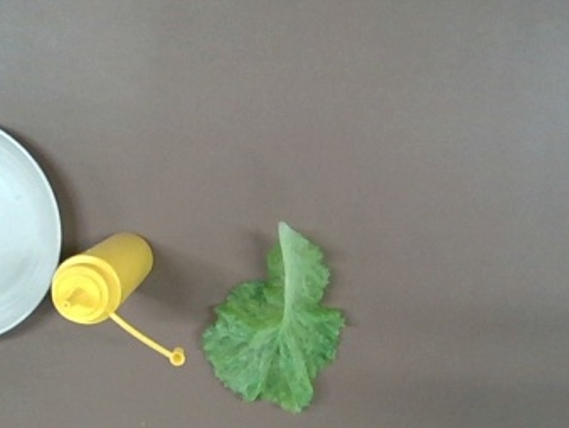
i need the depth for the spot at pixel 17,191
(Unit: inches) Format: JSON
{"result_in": 21.8}
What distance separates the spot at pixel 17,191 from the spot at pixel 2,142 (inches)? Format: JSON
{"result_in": 1.7}
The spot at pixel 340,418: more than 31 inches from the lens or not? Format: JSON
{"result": false}
